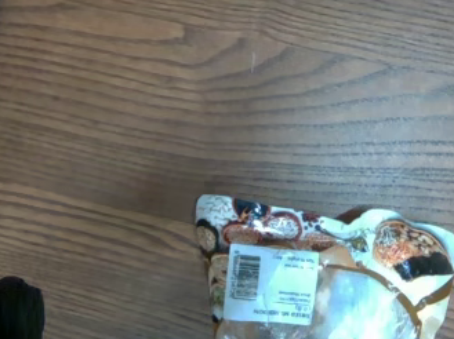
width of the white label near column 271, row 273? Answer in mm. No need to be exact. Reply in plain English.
For the white label near column 271, row 273, the width is 48 mm.
